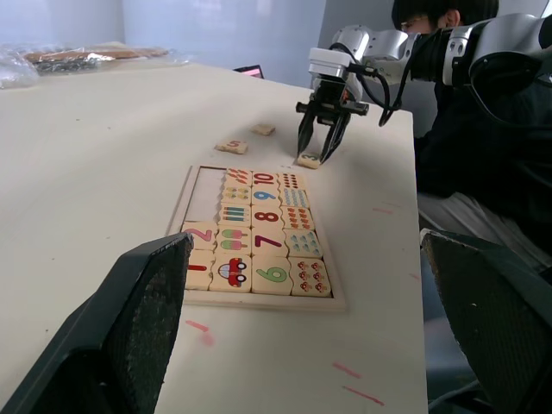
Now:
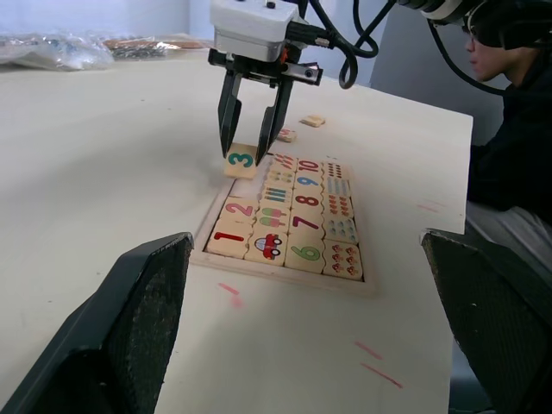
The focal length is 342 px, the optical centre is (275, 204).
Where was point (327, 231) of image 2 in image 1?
[290, 248]
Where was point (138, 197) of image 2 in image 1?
[84, 233]
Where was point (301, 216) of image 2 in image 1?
[262, 235]
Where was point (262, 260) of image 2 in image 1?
[228, 288]
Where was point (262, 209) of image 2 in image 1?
[222, 231]
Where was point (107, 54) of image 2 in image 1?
[30, 70]
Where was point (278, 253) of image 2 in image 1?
[243, 278]
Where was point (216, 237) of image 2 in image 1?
hidden
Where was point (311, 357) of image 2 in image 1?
[292, 388]
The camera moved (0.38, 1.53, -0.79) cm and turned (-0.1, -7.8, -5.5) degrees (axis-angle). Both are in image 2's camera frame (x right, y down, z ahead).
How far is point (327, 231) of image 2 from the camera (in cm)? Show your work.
Same point in image 1: (290, 248)
Lens distortion: small
With the camera's turn undone = (290, 248) rotated by (0.1, 7.8, 5.5) degrees = (333, 252)
Parallax in y = 252 - 231 = 21 px
Pixels from centre = 252 - 204 = 48 px
Depth = (focal length * move down - pixels from centre * move ahead) / parallax = (342 * 1.53 - 48 * (-0.79)) / 21 = (523.26 - (-37.92)) / 21 = 561.18 / 21 = 26.7 cm
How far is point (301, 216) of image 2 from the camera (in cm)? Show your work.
Same point in image 1: (262, 235)
Lens distortion: small
With the camera's turn undone = (262, 235) rotated by (0.1, 7.8, 5.5) degrees = (306, 235)
Parallax in y = 235 - 216 = 19 px
Pixels from centre = 235 - 204 = 31 px
Depth = (focal length * move down - pixels from centre * move ahead) / parallax = (342 * 1.53 - 31 * (-0.79)) / 19 = (523.26 - (-24.49)) / 19 = 547.75 / 19 = 28.8 cm
